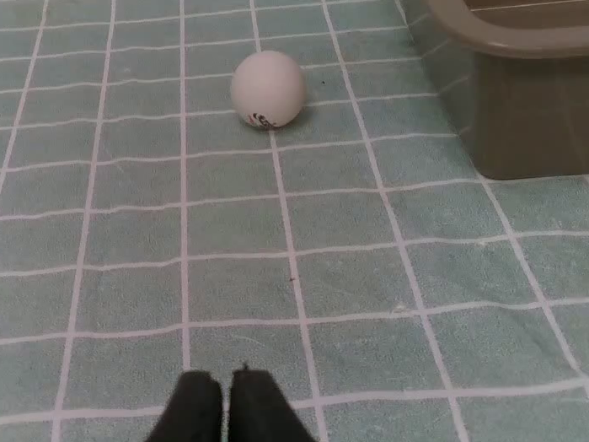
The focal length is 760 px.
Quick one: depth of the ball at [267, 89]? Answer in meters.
approximately 0.387 m
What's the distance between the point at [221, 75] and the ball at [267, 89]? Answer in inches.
approximately 2.8 in
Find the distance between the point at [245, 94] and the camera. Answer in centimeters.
approximately 39.0 cm
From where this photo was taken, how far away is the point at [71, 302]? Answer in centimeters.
approximately 30.1 cm
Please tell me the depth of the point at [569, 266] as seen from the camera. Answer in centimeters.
approximately 33.4 cm
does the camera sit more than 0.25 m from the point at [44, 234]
yes
